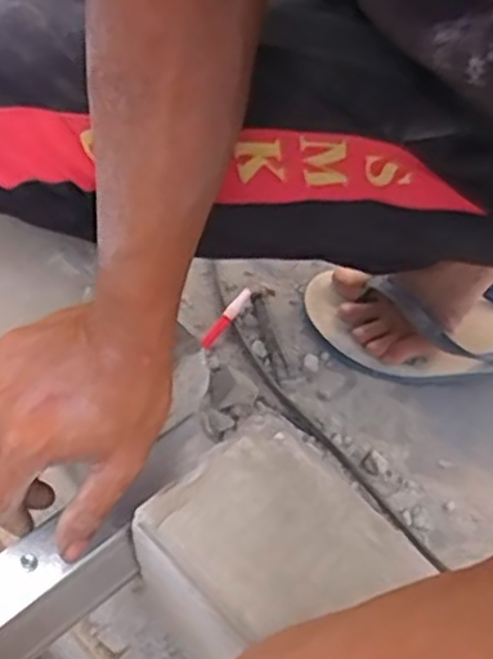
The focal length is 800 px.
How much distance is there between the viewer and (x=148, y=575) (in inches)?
21.18

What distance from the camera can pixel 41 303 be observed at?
1.642 feet

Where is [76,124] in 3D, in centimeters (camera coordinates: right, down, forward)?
(-9.2, -11.2, 43.2)

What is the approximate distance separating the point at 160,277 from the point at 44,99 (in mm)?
118

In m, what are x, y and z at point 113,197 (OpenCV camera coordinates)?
(-0.067, -0.067, 0.401)

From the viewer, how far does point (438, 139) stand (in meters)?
0.432

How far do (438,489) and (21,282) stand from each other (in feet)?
1.297

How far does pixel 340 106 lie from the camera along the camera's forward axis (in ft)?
1.448

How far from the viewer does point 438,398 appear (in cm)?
73.3

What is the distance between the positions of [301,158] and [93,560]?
10.49 inches

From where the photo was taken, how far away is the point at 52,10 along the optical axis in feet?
1.392

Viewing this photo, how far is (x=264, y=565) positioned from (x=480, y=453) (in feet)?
1.153

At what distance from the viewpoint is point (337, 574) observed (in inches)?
16.35

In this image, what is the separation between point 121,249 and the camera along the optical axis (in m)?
0.408

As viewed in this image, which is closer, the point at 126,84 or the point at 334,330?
the point at 126,84

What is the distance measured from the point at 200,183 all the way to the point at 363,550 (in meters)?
0.210

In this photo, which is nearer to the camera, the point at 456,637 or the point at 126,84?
the point at 456,637

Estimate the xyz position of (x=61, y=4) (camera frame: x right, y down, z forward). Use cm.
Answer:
(-9.9, -17.3, 42.4)

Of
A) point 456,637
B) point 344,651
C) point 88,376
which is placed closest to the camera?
point 456,637

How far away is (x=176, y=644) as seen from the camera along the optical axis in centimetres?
58.6

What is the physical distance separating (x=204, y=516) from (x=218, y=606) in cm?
4.7

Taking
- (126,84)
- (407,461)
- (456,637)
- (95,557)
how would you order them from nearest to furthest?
(456,637), (126,84), (95,557), (407,461)

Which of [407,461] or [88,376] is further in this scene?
[407,461]
